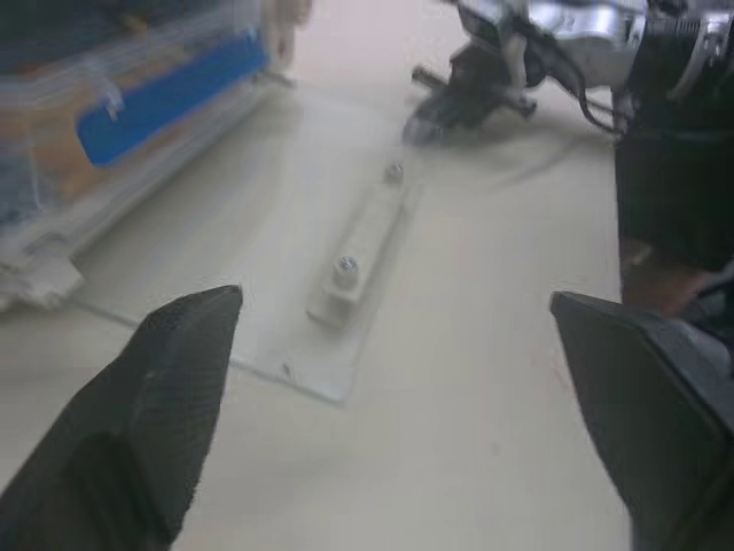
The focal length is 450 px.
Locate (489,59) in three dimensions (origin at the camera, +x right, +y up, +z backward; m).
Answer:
(0.100, 0.178, -0.367)

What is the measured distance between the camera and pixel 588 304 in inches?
3.33

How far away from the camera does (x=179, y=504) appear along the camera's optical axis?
0.068 meters

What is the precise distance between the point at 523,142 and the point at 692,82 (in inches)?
5.51

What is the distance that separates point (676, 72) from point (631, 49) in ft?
0.144

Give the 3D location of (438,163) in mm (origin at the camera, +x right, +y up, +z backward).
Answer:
(55, 87, -347)

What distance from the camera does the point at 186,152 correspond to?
0.272 m

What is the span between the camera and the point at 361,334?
0.764ft

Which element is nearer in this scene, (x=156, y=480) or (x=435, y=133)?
(x=156, y=480)

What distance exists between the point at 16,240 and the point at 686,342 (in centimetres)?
22.5

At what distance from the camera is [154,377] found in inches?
2.46

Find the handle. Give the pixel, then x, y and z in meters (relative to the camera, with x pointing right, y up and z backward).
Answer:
(357, 247), at (-0.006, 0.017, -0.264)

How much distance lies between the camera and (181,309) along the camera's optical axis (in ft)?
0.261

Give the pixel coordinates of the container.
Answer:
(138, 105)

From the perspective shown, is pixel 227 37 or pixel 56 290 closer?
pixel 56 290

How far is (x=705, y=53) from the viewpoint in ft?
1.136

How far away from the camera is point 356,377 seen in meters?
0.217

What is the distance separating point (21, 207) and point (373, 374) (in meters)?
0.170
